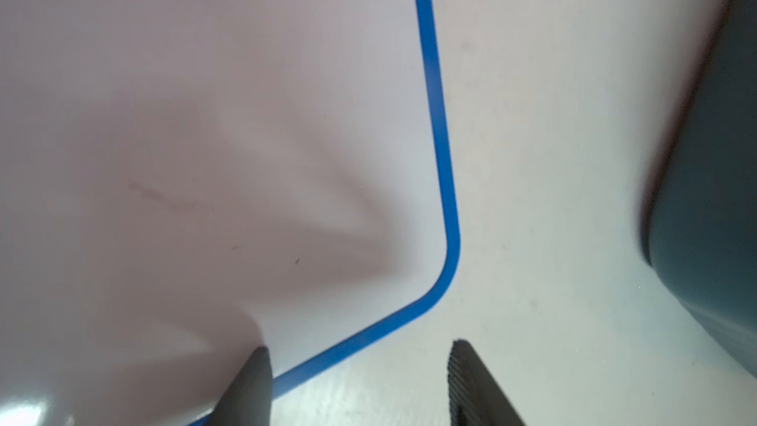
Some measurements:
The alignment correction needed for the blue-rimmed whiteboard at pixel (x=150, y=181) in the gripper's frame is 4.6 cm left and 5.0 cm up.
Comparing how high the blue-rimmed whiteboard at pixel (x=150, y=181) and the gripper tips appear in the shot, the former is higher.
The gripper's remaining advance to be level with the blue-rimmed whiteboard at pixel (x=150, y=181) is 1.0 cm.
